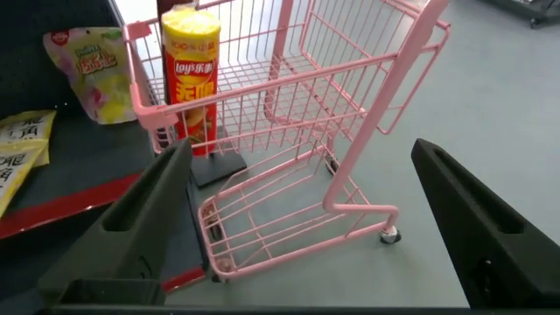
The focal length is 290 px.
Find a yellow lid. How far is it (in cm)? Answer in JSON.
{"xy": [187, 22], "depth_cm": 33.7}
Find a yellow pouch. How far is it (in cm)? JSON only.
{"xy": [20, 153], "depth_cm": 58.5}
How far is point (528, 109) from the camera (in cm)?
152.8
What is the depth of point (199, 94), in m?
0.386
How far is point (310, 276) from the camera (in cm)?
95.0
